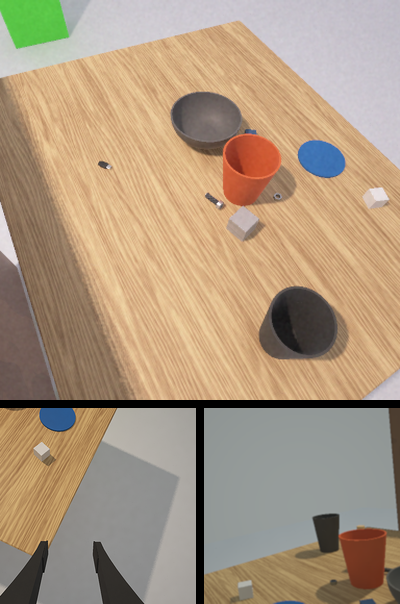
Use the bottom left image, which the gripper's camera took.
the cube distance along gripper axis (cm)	32.4
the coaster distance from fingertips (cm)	43.4
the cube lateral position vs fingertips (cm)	6.6 to the left
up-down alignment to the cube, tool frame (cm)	5.5 up
